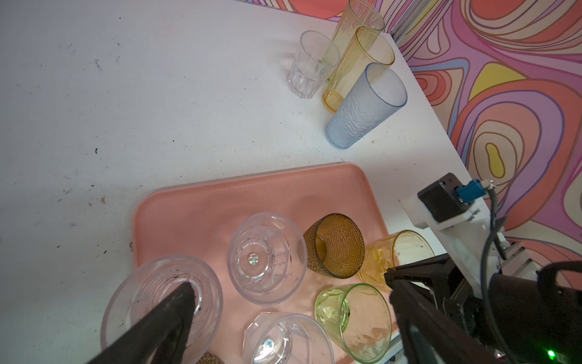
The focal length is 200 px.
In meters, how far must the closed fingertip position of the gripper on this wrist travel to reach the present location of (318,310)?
0.222

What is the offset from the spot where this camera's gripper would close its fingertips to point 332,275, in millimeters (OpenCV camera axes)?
(46, 53, 140)

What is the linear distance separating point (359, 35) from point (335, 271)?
37.2 cm

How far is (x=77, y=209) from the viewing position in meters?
0.237

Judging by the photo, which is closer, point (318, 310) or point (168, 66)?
point (318, 310)

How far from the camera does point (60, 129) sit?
0.847 feet

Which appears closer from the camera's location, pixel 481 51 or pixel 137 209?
pixel 137 209

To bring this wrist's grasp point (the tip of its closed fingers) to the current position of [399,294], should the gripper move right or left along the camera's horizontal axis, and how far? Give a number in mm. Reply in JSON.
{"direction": "right", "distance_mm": 47}

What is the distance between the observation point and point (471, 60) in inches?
23.15

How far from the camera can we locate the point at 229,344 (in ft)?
0.793

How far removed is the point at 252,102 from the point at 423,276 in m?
0.358

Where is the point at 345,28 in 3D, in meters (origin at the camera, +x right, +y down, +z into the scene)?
(0.101, -0.270, 0.392)

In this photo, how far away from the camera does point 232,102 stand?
0.369m

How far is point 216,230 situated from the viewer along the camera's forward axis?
28.0cm

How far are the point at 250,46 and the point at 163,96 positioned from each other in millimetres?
217

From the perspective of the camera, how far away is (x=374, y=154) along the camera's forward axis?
0.462 metres

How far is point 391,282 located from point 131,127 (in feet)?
1.315

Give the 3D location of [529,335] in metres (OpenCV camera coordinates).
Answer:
(0.168, 0.104, 0.144)

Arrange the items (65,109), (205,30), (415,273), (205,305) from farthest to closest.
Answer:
(205,30)
(65,109)
(415,273)
(205,305)

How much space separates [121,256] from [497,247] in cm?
37.5

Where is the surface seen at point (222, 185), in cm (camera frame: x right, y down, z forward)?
(-10.5, 1.0, 30.3)

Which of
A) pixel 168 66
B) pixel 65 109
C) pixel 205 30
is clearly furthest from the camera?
pixel 205 30

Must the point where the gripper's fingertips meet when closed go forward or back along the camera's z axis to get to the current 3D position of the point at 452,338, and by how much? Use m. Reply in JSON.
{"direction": "back", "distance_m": 0.032}

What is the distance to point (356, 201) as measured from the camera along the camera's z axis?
389mm

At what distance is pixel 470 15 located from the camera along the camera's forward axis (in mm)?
574

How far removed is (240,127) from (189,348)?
0.286m

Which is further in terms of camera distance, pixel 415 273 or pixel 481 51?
pixel 481 51
